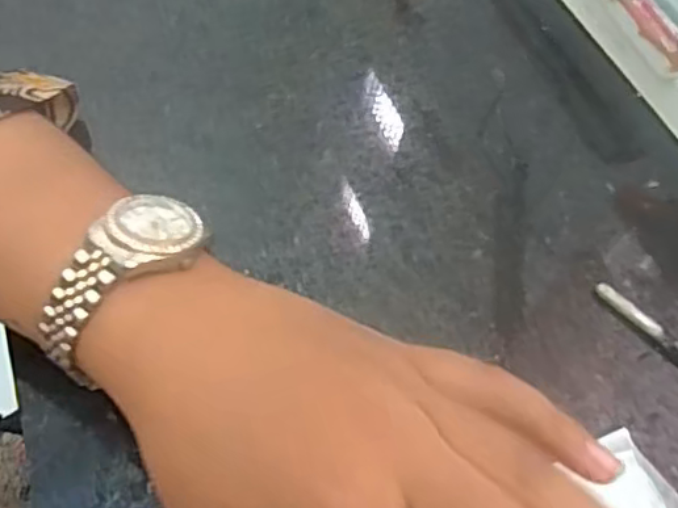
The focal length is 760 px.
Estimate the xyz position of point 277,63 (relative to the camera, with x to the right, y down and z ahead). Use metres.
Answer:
(-0.031, -0.097, 0.372)

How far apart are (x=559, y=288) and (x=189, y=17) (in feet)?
0.740

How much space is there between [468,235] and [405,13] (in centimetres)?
13.5

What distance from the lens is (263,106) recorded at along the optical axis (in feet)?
1.176

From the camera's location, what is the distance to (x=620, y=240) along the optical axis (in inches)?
13.47

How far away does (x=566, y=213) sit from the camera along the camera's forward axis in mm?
347

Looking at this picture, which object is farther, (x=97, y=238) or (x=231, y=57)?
(x=231, y=57)

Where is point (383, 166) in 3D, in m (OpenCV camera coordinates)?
(0.020, -0.042, 0.347)

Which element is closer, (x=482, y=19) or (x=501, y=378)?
(x=501, y=378)

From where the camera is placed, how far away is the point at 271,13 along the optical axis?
1.270 feet

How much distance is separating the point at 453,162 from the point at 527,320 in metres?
0.081

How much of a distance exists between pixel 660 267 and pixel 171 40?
0.254m

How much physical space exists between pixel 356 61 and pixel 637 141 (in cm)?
14.4

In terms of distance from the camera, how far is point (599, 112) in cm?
37.8

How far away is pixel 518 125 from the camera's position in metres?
0.366

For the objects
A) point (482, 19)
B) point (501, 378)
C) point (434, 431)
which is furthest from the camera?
point (482, 19)

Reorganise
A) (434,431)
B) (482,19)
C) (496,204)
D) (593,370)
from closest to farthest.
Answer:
(434,431), (593,370), (496,204), (482,19)

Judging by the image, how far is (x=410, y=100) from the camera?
367 mm

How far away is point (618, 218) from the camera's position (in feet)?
1.142

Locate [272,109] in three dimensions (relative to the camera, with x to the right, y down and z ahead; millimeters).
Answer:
(-32, -70, 359)

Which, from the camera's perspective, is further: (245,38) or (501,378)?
(245,38)

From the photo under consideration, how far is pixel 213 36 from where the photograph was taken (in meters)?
0.375

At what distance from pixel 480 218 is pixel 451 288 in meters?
0.039
